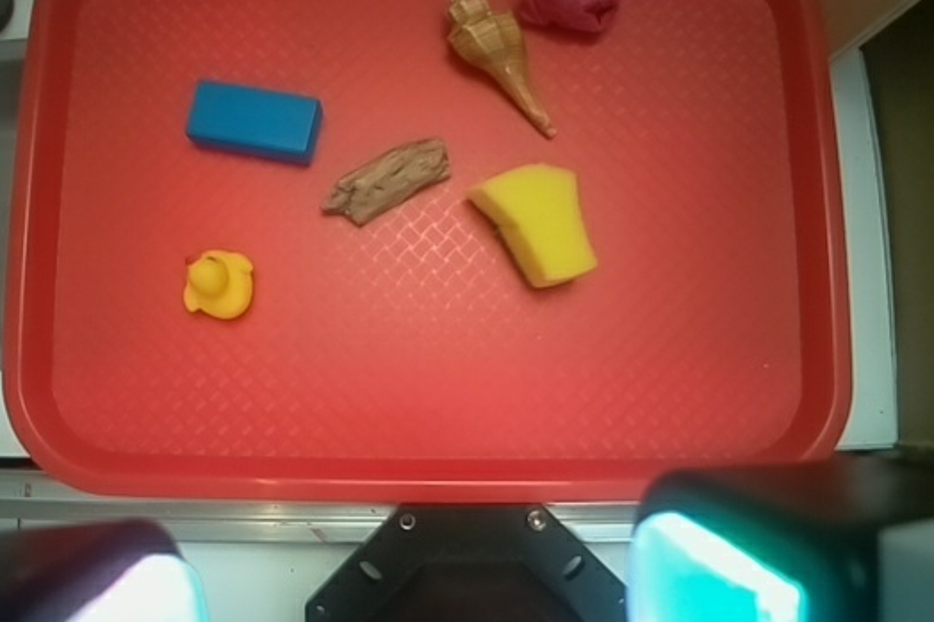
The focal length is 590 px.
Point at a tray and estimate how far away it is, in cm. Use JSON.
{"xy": [416, 359], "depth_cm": 28.2}
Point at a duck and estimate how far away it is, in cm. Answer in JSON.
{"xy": [216, 287], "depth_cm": 26.3}
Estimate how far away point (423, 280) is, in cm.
28.5
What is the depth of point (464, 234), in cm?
28.6
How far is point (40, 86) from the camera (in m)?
0.275
